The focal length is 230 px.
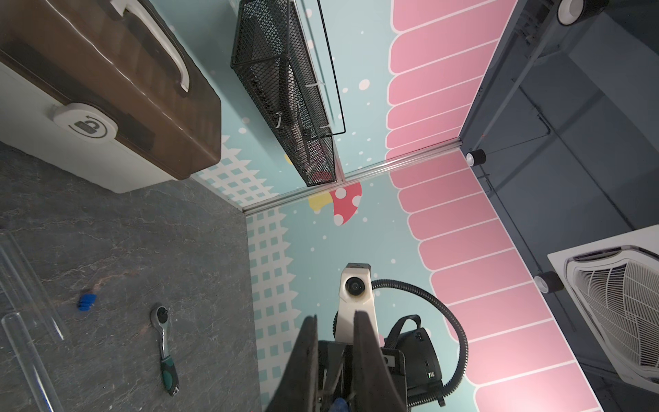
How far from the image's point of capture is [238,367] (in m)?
0.648

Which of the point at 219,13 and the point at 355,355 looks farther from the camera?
the point at 219,13

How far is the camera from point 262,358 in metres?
0.790

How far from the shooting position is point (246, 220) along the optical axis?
1000mm

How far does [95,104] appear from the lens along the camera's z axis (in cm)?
28.0

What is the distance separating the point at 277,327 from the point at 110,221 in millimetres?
598

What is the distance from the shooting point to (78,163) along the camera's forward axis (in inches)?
13.88

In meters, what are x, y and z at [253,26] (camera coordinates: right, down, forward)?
(-0.117, -0.242, 0.342)

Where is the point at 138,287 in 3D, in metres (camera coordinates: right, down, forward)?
(-0.363, 0.153, 0.430)

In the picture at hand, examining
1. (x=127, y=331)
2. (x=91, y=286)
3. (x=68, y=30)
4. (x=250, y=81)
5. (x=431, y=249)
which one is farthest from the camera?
(x=431, y=249)

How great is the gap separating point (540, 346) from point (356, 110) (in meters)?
0.840

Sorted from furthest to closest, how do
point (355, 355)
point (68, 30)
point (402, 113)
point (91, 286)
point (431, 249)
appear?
point (431, 249) > point (402, 113) > point (91, 286) > point (68, 30) > point (355, 355)

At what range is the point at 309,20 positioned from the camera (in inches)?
17.73

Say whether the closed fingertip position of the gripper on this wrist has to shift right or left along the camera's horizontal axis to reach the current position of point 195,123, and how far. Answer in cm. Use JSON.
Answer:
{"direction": "left", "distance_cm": 22.4}

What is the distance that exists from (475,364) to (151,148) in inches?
37.01

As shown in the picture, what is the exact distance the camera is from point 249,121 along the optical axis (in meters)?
0.621

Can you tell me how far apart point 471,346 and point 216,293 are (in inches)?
30.22

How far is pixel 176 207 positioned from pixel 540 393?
1.080 m

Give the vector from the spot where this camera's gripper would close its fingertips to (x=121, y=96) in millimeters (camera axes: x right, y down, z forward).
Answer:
(-260, -170, 188)

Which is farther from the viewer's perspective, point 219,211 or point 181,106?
point 219,211

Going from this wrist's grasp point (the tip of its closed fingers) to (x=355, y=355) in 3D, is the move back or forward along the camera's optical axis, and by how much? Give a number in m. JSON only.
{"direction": "back", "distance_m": 0.022}

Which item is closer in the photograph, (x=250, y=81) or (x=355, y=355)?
(x=355, y=355)

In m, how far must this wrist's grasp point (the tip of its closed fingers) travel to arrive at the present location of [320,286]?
0.793

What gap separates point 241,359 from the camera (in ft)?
2.201

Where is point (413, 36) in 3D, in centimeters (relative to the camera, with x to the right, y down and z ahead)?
(19.1, -36.1, 54.3)

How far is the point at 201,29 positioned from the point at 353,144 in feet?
1.704

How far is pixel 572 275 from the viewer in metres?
1.914
